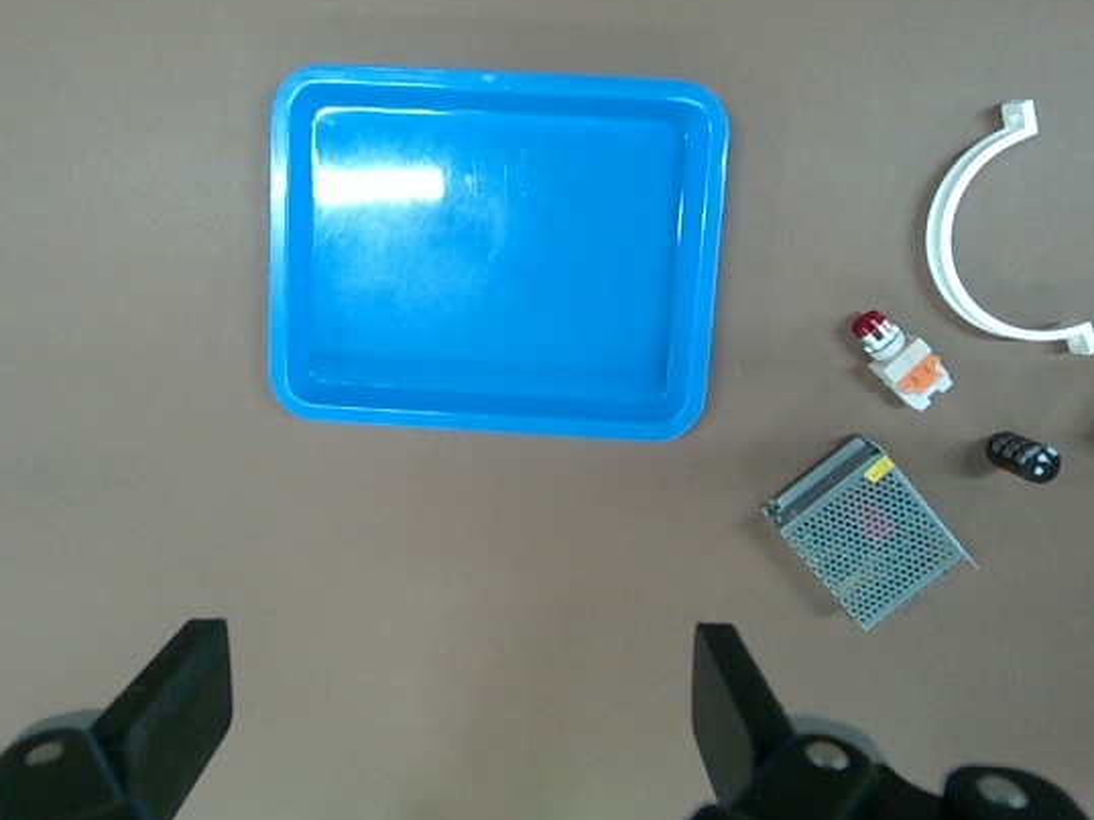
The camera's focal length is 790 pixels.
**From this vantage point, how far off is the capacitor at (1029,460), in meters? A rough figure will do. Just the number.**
0.58

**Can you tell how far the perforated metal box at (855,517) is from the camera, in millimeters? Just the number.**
600

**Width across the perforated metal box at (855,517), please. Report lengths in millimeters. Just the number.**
122

